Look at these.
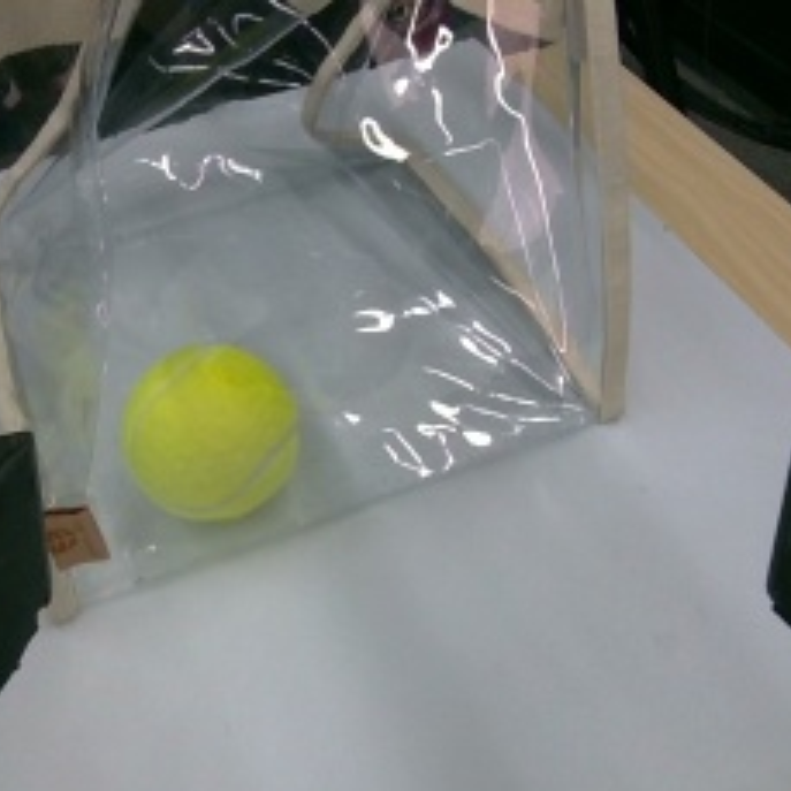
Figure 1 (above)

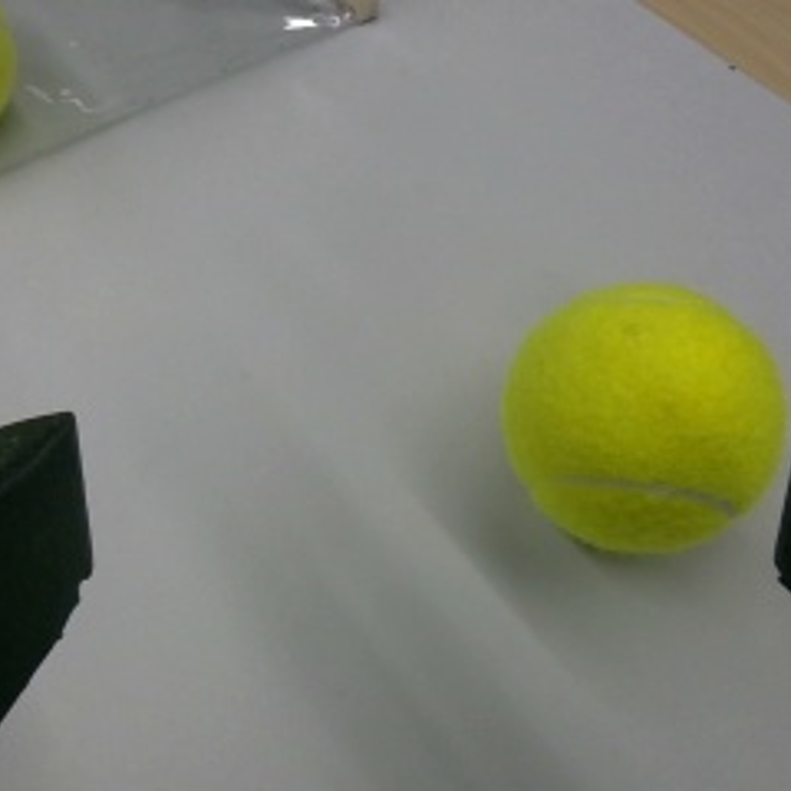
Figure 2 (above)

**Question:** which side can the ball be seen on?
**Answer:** right

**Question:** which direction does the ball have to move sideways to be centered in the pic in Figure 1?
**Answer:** right

